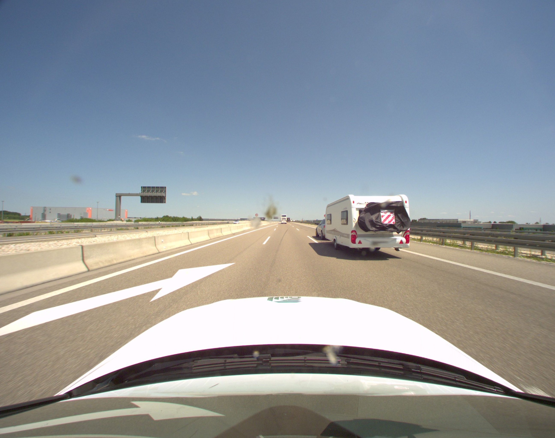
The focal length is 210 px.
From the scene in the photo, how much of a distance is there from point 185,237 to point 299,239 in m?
8.15

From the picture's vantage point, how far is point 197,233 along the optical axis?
1467 centimetres

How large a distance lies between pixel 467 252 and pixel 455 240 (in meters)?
3.58

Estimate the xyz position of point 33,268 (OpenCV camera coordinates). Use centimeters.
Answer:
(-609, 123, 510)

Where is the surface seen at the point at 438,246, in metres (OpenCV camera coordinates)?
(8.94, 1.59, 11.78)

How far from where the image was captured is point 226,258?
26.5 feet

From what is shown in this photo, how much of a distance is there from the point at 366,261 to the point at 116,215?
58.5m

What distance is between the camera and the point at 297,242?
45.5 ft

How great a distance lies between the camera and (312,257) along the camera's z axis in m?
8.30

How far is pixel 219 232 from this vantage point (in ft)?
64.7

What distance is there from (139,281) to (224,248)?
596 centimetres

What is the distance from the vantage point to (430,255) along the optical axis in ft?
29.1

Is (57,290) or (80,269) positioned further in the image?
(80,269)

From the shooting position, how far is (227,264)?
7174 millimetres

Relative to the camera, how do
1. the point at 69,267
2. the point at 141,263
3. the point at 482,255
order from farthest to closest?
the point at 482,255
the point at 141,263
the point at 69,267

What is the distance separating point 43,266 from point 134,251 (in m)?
3.18

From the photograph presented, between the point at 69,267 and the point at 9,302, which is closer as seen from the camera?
the point at 9,302

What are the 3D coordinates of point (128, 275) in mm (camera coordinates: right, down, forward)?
(-4249, 1602, 5786)

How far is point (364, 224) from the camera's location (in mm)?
6956

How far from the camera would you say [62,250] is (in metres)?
5.77

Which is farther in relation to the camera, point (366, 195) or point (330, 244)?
point (330, 244)

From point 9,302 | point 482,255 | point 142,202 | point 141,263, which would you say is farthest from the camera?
point 142,202

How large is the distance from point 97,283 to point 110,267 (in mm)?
2165
